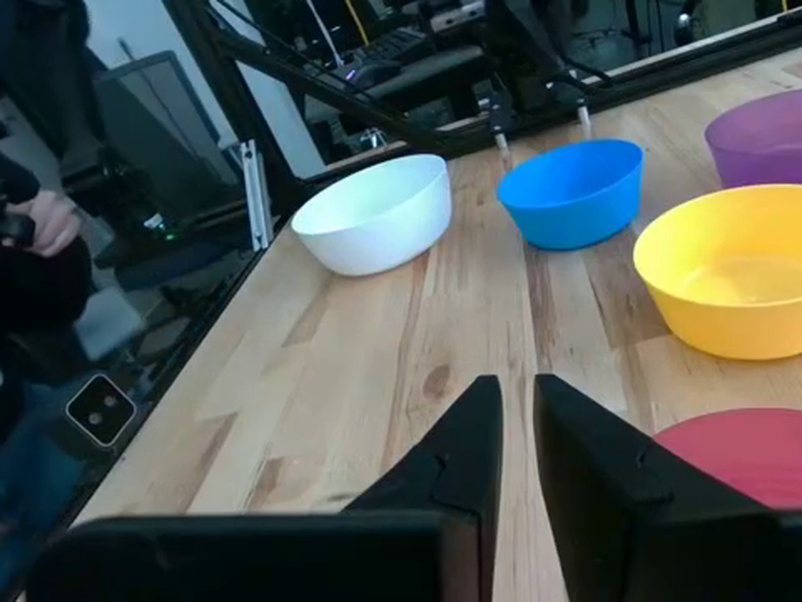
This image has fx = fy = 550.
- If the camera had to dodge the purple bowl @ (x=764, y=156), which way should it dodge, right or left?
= left
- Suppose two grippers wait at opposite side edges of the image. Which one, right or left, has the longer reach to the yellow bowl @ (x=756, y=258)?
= left
